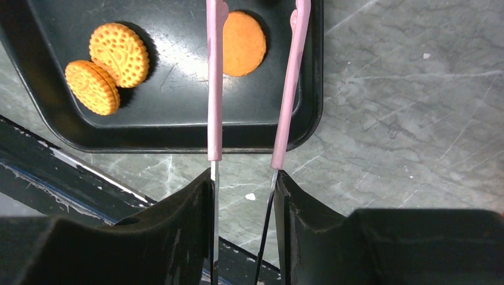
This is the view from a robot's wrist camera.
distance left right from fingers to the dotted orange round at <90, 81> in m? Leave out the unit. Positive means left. 0.125
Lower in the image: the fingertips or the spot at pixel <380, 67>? The fingertips.
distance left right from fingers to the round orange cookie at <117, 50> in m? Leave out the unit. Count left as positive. 0.101
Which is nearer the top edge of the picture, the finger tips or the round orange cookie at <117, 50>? The round orange cookie at <117, 50>.
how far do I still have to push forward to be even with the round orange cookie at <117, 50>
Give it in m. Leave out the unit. 0.097
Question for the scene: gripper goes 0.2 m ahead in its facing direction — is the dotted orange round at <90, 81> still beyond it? No.
